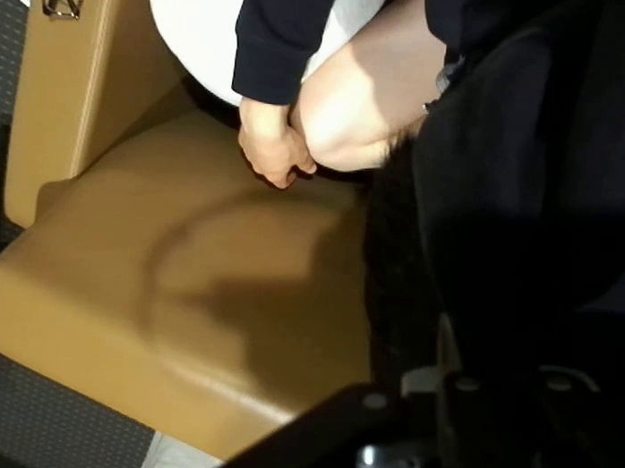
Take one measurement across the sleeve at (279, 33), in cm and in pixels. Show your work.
True size ≈ 8.4 cm
Edges: (237, 26), (319, 41)
Apparent size = sqrt((319 - 237)^2 + (41 - 26)^2) = 83 px
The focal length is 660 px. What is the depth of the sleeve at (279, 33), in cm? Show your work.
Distance from the camera = focal length * true size / apparent size = 660 * 8.4 / 83 = 66.8 cm
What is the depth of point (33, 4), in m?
0.75
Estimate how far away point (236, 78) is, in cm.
69.5
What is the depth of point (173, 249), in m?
0.79
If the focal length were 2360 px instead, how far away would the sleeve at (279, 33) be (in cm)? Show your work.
Distance from the camera = focal length * true size / apparent size = 2360 * 8.4 / 83 = 238.8 cm
